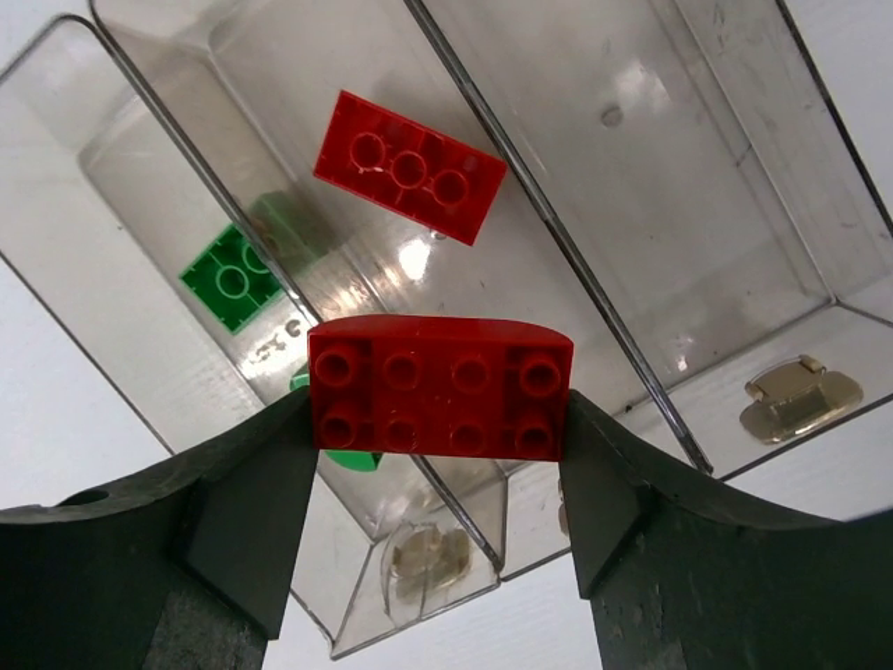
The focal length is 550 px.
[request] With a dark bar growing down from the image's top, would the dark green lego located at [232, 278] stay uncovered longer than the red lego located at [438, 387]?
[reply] no
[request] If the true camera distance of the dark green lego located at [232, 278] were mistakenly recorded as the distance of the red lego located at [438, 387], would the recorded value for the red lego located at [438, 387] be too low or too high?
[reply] too high
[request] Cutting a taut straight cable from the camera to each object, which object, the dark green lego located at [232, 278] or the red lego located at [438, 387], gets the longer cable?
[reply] the dark green lego
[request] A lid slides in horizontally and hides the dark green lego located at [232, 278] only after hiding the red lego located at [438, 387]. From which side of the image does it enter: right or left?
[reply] right
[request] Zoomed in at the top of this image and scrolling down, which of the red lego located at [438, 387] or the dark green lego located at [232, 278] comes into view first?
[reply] the dark green lego
